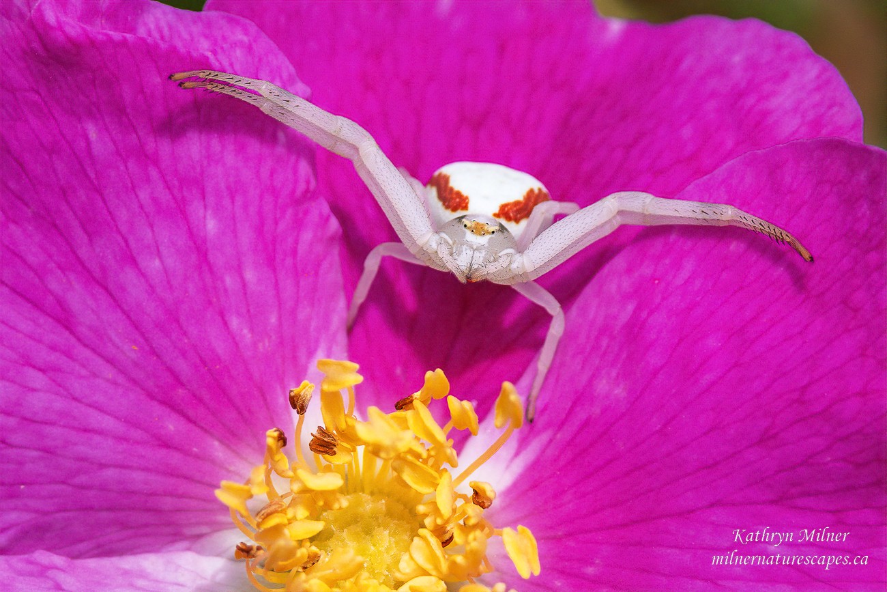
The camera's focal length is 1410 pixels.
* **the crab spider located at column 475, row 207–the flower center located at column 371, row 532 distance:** 15 mm
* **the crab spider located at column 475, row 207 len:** 28 mm
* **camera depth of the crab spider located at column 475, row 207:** 61 mm
